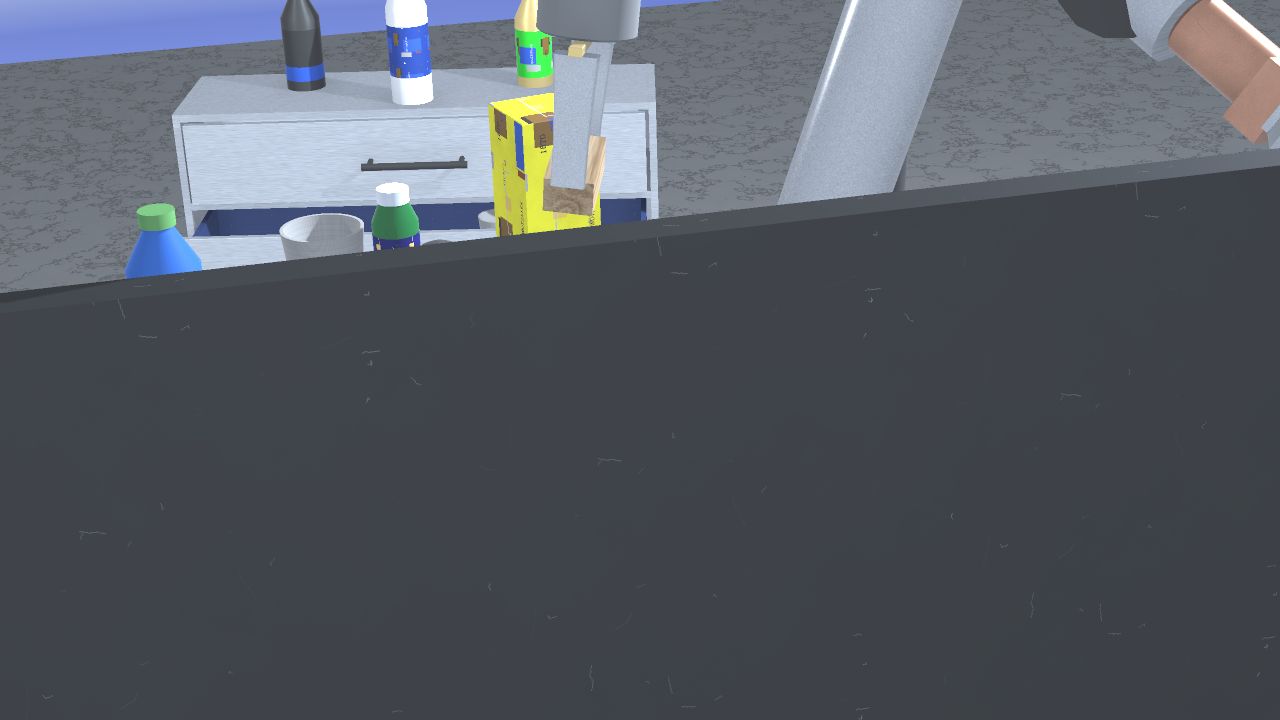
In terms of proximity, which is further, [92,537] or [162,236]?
[162,236]

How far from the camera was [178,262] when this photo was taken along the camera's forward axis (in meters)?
1.531

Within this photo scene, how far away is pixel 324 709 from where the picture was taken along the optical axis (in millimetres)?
760

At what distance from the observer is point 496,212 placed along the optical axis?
1.662 meters

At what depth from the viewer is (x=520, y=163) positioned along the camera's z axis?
1585mm

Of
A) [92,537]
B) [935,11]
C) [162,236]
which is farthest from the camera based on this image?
[162,236]

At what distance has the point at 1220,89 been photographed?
1219 millimetres

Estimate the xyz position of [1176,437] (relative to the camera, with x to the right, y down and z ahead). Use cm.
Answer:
(23.2, 3.3, 81.2)

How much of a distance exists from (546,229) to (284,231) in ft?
0.777

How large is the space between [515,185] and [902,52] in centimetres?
54.4

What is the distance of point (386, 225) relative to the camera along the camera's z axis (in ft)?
5.676

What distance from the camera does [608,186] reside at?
9.082 ft

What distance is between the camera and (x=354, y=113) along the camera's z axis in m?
2.734

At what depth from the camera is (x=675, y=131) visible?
4891mm

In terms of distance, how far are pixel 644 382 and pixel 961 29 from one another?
521.7 cm

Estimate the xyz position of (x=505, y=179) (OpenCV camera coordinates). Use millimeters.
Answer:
(-116, -156, 1625)

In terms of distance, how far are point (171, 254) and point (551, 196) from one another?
0.473m

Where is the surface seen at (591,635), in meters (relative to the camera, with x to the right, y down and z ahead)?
(-0.020, 0.114, 0.778)

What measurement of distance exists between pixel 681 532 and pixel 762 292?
4.22 inches

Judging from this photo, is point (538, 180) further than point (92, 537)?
Yes

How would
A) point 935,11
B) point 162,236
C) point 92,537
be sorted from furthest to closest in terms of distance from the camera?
point 162,236, point 935,11, point 92,537

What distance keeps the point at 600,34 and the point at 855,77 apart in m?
0.157

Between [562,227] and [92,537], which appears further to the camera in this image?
[562,227]
